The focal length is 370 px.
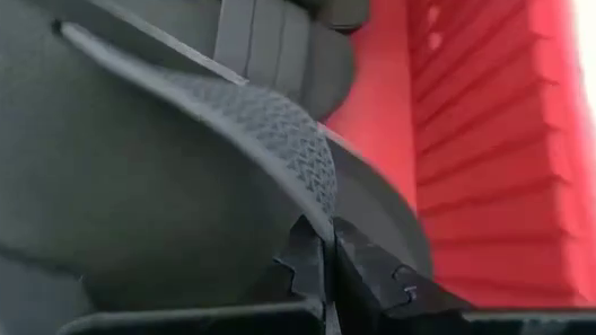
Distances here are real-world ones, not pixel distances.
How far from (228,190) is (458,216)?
0.856 feet

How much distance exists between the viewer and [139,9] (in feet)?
0.91

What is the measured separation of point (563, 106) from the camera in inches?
8.74

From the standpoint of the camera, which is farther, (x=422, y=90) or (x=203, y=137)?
(x=422, y=90)

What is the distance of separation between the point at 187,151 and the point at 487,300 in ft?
0.87

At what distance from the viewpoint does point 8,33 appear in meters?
0.10

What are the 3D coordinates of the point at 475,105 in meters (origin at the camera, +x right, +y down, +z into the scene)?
(0.148, -0.052, 0.304)

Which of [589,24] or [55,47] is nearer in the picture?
[55,47]

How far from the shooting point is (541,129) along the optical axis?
23.2 centimetres

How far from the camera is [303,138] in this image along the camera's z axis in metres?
0.11

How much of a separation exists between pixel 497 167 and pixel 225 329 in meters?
0.28

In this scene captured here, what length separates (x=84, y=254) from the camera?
0.12 m

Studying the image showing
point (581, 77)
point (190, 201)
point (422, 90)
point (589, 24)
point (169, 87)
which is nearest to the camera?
point (169, 87)

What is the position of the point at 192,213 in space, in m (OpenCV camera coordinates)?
(-0.035, 0.016, 0.122)

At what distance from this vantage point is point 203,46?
0.889ft

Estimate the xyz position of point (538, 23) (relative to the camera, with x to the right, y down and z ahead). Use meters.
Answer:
(0.159, -0.095, 0.240)

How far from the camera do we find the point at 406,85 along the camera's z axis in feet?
1.43

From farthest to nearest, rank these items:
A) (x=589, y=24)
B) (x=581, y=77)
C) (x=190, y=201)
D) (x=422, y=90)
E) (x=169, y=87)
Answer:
1. (x=589, y=24)
2. (x=422, y=90)
3. (x=581, y=77)
4. (x=190, y=201)
5. (x=169, y=87)

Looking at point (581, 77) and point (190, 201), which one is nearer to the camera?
point (190, 201)

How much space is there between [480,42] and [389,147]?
5.81 inches

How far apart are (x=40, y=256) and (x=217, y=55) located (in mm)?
189

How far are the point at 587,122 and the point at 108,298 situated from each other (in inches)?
10.36

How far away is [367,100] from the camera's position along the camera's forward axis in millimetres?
425
